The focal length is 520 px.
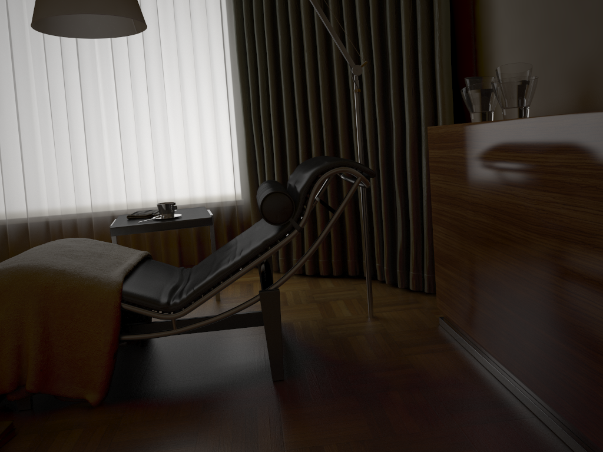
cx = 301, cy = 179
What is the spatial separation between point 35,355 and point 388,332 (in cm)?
140

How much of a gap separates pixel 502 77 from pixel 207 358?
1.59 metres

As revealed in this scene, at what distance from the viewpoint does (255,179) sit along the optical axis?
3.61 m

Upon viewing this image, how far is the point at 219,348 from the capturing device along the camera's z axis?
2272mm

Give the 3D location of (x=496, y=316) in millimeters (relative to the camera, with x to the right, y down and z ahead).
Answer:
(659, 463, 1755)

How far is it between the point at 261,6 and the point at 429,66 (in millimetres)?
1267

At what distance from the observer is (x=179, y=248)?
3.68 metres

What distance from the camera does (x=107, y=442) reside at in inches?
62.6

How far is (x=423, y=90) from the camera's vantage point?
271 centimetres

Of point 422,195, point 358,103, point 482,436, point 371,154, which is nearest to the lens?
point 482,436

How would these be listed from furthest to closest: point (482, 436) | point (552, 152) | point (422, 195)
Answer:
point (422, 195)
point (482, 436)
point (552, 152)

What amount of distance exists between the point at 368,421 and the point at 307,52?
2.19 metres

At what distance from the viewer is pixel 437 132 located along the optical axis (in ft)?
7.12

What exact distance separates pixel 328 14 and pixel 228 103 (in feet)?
3.15

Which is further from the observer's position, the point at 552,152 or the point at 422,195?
the point at 422,195

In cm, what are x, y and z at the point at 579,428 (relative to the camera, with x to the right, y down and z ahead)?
(71, 64, 134)

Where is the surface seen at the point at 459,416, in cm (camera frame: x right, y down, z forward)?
(48, 73, 159)

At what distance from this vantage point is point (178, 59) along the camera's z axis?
3580 mm

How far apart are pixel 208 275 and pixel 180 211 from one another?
3.64 feet

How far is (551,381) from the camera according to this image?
1.45 m

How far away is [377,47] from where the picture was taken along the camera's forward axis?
2885mm

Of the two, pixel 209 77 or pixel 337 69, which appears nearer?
pixel 337 69

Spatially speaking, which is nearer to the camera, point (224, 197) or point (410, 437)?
point (410, 437)
